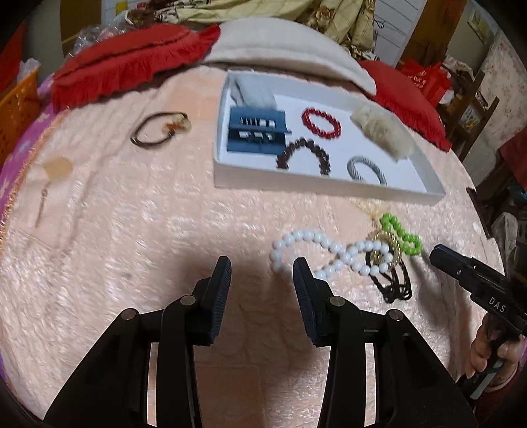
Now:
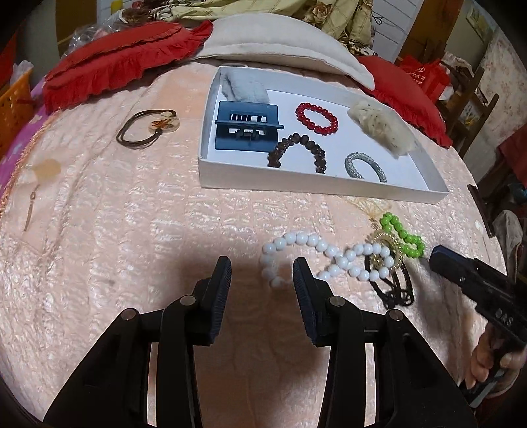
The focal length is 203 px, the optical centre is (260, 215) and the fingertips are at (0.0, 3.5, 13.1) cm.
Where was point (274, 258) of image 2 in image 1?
[283, 253]
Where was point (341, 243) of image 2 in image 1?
[344, 240]
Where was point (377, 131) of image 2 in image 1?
[378, 136]
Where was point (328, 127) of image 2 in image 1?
[332, 132]
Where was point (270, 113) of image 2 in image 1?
[278, 118]
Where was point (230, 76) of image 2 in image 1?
[239, 82]
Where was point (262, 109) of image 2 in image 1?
[270, 114]
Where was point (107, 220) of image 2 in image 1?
[123, 216]
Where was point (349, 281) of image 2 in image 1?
[351, 276]
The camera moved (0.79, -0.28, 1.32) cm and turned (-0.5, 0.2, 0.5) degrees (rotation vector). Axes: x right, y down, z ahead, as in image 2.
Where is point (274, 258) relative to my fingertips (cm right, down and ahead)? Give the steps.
In image 1: (283, 253)
Lens distortion: small
Corrected for the turn = (283, 253) rotated by (0.5, -0.2, -0.5) degrees = (283, 251)
Shift in x = 283 - 274 = 9 px, too small to triangulate
Depth ≈ 14.6 cm
Right of the camera = (x - centre x) × depth / focal length = (274 - 260) × 14.6 / 203 = 1.0 cm
Down from the camera = (y - centre y) × depth / focal length = (258 - 215) × 14.6 / 203 = 3.1 cm
From the fingertips = (right, down, depth) - fingertips = (1.0, 3.1, 14.6) - (0.0, 3.5, 13.1) = (1.0, -0.4, 1.5) cm
Is that point where the fingertips would close? no
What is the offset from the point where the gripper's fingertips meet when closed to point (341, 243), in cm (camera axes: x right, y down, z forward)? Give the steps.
In image 1: (344, 240)
Lens distortion: small
Corrected for the turn = (344, 240) rotated by (0.5, -0.2, -0.5) degrees = (343, 237)
Shift in y = 237 - 243 = -6 px, too small to triangulate
Depth ≈ 16.3 cm
Right of the camera ≈ 6.9 cm
Down from the camera ≈ 2.4 cm
From the fingertips = (right, down, depth) - fingertips = (6.9, 2.4, 16.3) - (0.0, 3.5, 13.1) = (6.9, -1.1, 3.2) cm
Is that point where the fingertips would close? no
